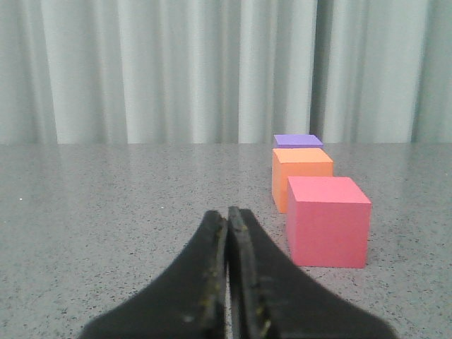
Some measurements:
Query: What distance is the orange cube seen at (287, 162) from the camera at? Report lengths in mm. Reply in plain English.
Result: In camera coordinates, the orange cube seen at (287, 162) has a depth of 383mm.
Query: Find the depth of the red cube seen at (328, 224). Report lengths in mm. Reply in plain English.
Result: The red cube seen at (328, 224) appears at a camera distance of 288mm.
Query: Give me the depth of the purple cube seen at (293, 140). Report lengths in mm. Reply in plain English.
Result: The z-distance from the camera to the purple cube seen at (293, 140) is 494mm.
